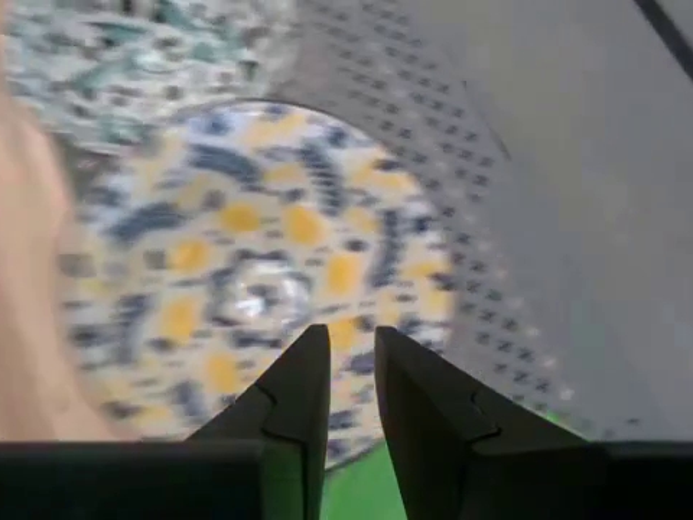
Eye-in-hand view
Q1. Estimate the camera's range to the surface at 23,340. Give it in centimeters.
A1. Around 32.4 cm

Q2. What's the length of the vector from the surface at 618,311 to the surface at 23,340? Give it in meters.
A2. Around 0.453 m

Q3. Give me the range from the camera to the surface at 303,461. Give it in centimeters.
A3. Around 5.7 cm

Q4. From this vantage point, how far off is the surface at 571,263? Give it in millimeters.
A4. Around 387 mm

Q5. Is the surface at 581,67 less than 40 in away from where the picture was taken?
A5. Yes

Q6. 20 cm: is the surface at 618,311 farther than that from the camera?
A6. Yes

